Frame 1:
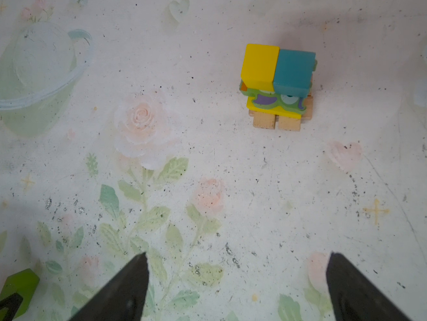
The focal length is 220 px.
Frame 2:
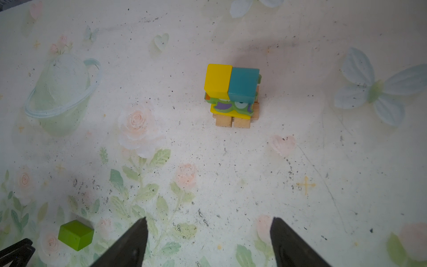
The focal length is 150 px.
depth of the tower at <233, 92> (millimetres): 171
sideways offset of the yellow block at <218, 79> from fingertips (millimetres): right 13
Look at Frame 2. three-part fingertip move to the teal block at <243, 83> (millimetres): right 41 / up 65 / forward 115
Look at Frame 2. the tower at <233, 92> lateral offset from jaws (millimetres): right 29
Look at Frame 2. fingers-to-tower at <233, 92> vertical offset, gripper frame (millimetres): up 57
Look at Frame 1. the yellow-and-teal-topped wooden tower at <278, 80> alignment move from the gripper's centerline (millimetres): right 37 / up 47
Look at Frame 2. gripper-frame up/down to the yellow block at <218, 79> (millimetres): up 69
